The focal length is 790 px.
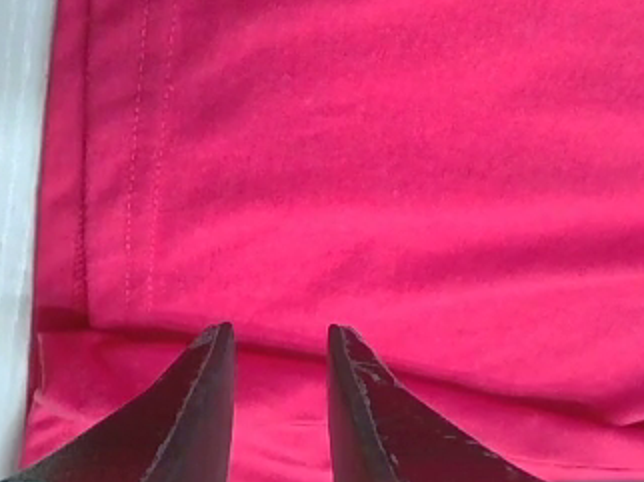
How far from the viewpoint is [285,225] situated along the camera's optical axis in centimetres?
22.5

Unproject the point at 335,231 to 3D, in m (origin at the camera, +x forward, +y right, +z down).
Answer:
(0.228, 0.004, -0.003)

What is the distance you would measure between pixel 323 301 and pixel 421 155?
5.8 cm

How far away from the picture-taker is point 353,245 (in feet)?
0.760

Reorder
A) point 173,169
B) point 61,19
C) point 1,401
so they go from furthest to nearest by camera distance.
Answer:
point 1,401, point 173,169, point 61,19

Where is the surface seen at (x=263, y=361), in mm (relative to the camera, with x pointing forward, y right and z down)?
(255, -19, 39)

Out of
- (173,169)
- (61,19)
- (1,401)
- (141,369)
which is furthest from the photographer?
(1,401)

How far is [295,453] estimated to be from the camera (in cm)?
27.3

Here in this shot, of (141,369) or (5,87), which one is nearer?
(5,87)

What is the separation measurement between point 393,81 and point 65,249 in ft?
0.346

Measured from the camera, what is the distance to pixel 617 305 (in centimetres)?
25.6

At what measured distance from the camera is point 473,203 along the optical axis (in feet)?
0.740

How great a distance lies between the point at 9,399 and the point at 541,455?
18.7 cm

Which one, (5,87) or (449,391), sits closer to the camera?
(5,87)

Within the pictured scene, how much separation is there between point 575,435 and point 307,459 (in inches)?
3.75

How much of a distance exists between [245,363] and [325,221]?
0.059 meters

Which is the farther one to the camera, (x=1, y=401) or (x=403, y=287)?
(x=1, y=401)

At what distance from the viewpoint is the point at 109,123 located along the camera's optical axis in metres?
0.201

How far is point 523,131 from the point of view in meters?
0.211

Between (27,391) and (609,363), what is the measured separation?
0.199 metres

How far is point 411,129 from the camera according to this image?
0.209 metres

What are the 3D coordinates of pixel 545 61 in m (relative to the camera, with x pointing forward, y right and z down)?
(0.198, 0.055, -0.045)

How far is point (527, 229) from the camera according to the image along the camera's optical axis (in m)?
0.233
